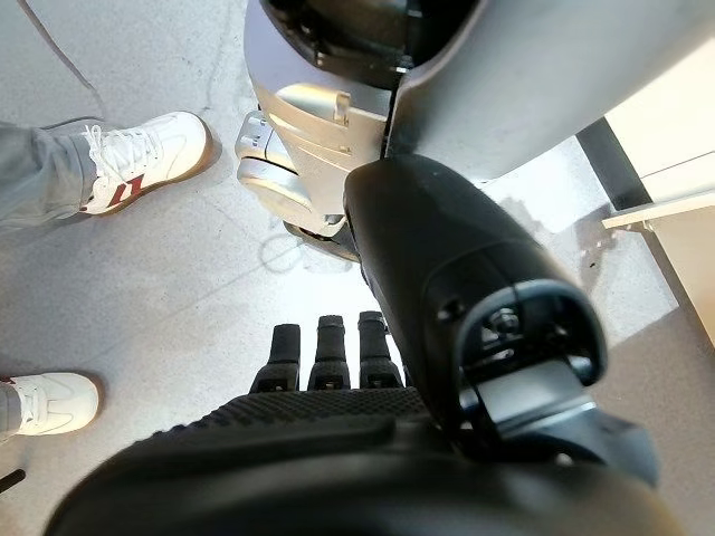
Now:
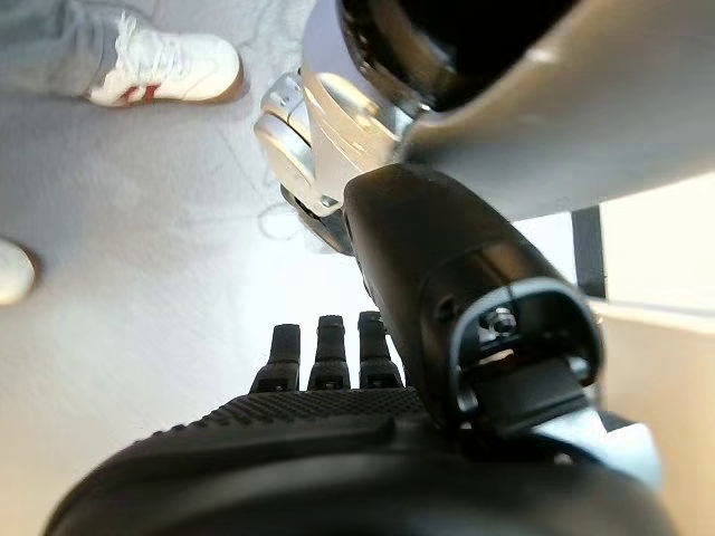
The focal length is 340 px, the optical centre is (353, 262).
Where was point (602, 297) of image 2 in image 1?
[644, 203]
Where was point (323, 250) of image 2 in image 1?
[346, 268]
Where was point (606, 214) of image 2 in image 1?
[613, 119]
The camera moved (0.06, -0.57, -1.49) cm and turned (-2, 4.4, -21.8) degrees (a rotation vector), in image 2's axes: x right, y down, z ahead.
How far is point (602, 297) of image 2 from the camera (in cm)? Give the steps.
In image 1: (644, 203)
Lens distortion: small
Without the rotation = (644, 203) rotated by (2, -4.4, 21.8) degrees = (605, 296)
Parallax in x = 605 - 602 = 3 px, too small to triangulate
Depth ~ 74.3 cm
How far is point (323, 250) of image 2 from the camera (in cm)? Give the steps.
In image 1: (346, 268)
Lens distortion: small
Without the rotation = (346, 268) rotated by (2, -4.4, 21.8) degrees = (321, 248)
Parallax in x = 321 - 323 = -2 px, too small to triangulate
Depth ~ 79.4 cm
